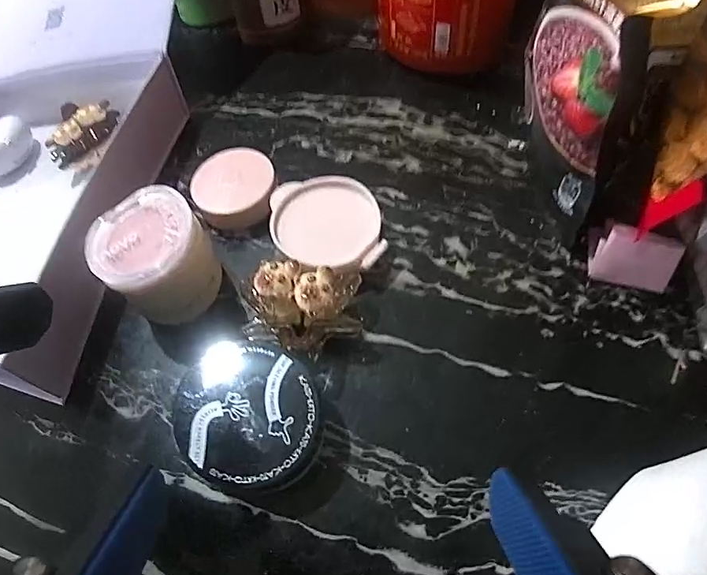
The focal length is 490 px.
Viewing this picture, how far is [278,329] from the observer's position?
0.222 metres

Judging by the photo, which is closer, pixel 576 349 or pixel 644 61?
pixel 644 61

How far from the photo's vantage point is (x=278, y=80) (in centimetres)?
34.7

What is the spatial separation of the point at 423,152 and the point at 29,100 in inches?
12.81

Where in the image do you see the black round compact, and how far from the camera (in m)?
(250, 419), 0.197 m

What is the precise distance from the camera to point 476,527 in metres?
0.200

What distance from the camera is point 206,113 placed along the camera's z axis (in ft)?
1.095

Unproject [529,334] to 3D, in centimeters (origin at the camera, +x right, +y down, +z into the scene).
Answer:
(9.3, 2.3, 24.4)

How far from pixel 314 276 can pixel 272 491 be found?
103 millimetres

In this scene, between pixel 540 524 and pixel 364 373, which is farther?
pixel 364 373

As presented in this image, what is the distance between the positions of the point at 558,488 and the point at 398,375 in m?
0.099

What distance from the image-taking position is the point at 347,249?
0.247 m

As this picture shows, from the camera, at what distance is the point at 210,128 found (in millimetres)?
326

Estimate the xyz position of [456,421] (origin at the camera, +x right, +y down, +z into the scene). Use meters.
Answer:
(0.050, 0.064, 0.224)

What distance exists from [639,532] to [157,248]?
0.789ft

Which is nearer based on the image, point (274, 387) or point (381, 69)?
point (274, 387)

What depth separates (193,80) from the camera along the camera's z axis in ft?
1.166

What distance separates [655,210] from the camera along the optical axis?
0.645 ft
